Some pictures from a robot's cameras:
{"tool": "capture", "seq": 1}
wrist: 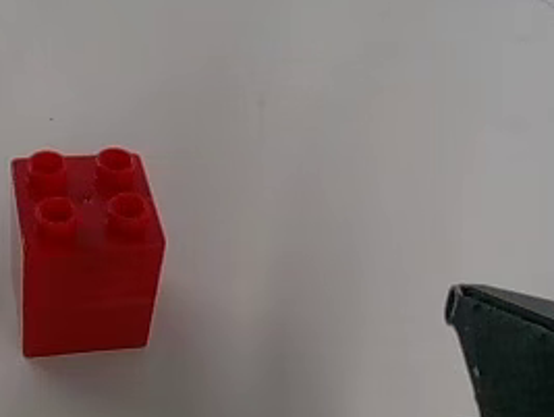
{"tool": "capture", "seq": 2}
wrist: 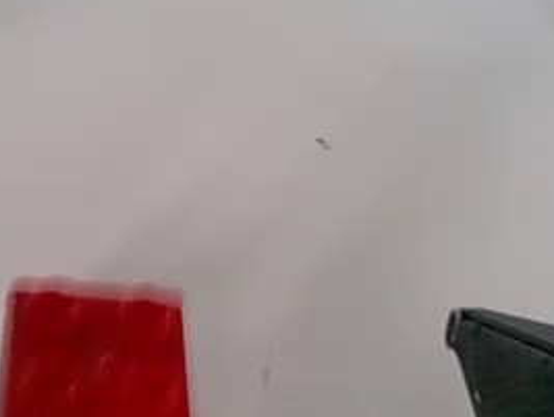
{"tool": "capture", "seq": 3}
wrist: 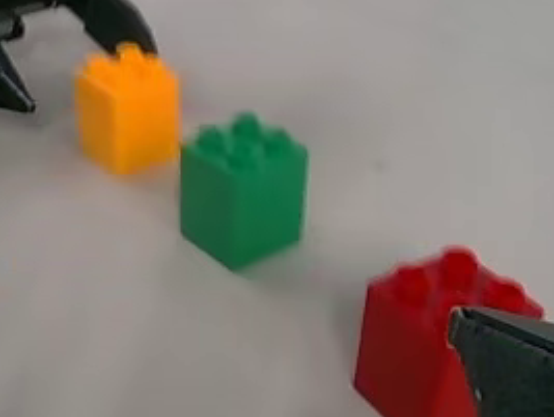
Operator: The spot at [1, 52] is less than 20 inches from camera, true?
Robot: Yes
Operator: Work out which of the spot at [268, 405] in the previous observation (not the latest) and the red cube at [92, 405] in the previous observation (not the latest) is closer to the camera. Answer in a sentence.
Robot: Looking at the spot at [268, 405] in the previous observation (not the latest) and the red cube at [92, 405] in the previous observation (not the latest), the camera sits closer to the red cube at [92, 405] in the previous observation (not the latest).
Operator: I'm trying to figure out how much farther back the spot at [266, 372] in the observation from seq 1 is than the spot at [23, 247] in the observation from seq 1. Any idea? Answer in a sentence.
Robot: The spot at [266, 372] in the observation from seq 1 sits deeper in the scene than the spot at [23, 247] in the observation from seq 1, by 1.5 inches.
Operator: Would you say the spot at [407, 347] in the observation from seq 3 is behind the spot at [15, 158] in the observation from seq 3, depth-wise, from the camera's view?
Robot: No
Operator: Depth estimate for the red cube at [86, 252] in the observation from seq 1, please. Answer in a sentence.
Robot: The depth of the red cube at [86, 252] in the observation from seq 1 is 6.7 inches.
